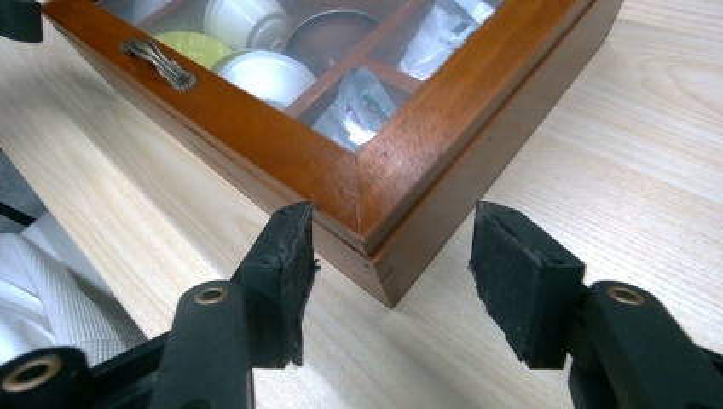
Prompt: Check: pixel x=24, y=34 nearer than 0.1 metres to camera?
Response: no

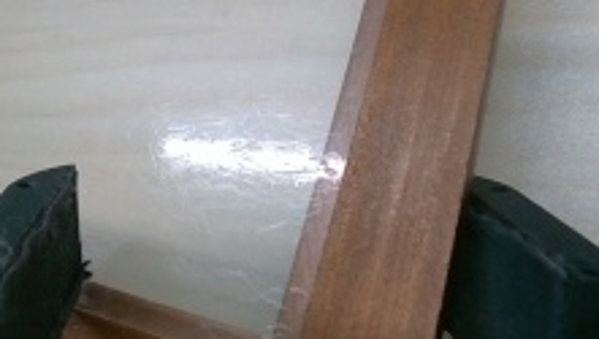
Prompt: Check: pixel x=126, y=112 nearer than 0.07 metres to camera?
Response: no

